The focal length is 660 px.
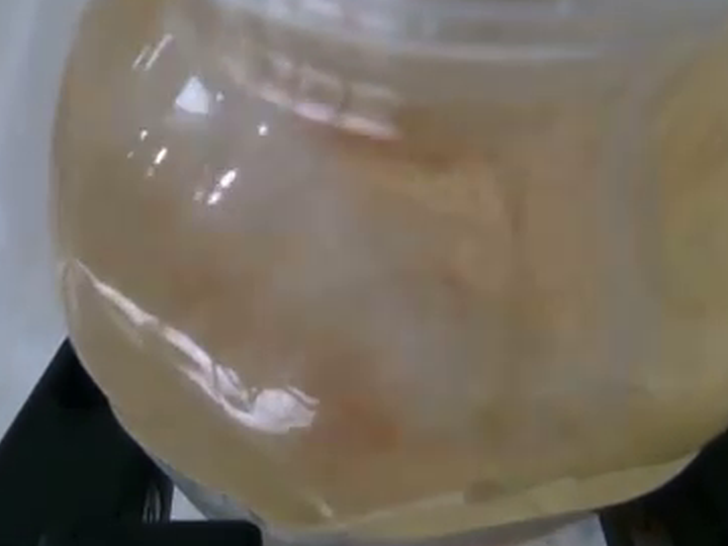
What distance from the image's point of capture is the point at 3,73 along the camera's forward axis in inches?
9.15

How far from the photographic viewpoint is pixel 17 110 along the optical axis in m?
0.231

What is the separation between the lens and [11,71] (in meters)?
0.231

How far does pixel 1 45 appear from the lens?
231mm
